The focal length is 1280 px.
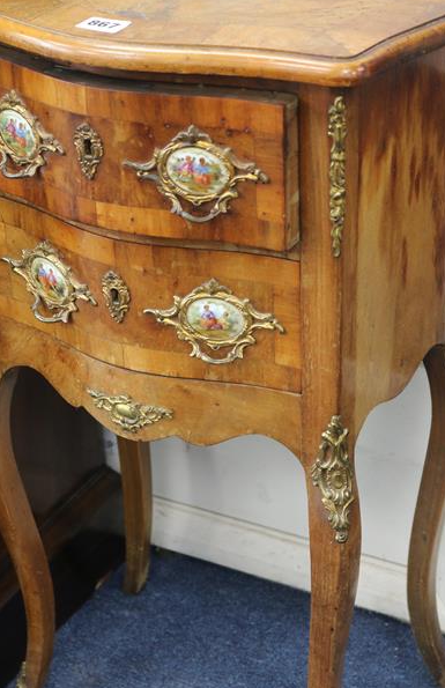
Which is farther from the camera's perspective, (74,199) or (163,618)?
(163,618)

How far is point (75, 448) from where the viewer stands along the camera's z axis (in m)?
1.92

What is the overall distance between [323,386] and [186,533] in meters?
0.81

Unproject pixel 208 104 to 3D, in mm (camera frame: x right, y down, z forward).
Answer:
(-12, -212, 1147)

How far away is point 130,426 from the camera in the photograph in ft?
4.47

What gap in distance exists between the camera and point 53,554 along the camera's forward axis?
1859 millimetres

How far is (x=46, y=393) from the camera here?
1819 millimetres

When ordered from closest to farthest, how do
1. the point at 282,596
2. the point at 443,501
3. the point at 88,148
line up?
1. the point at 88,148
2. the point at 443,501
3. the point at 282,596

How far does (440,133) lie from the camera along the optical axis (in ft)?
4.36

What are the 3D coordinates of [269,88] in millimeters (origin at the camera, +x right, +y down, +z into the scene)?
(42, -226, 1143)

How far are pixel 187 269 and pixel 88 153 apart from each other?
0.48ft

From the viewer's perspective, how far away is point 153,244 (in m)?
1.24

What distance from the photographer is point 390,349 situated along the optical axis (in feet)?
4.44

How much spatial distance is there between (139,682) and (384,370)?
0.67 meters

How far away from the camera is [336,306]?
1209 millimetres

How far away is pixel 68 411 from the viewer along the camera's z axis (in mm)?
1874

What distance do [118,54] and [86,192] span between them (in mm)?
148

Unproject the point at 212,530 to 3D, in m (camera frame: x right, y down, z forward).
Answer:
(-0.02, 0.29, 1.98)

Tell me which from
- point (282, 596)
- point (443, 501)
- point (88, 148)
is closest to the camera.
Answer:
point (88, 148)

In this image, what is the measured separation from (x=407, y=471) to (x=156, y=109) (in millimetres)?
783

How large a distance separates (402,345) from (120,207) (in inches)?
14.0

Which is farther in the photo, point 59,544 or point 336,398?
point 59,544

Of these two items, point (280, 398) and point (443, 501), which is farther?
point (443, 501)
